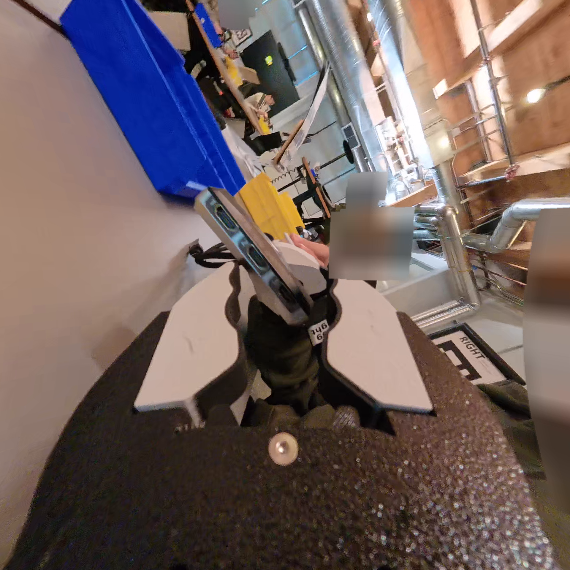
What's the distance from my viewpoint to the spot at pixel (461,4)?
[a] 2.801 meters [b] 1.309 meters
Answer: a
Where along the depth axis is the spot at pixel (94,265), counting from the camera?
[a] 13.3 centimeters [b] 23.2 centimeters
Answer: b
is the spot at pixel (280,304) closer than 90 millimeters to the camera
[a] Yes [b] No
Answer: b
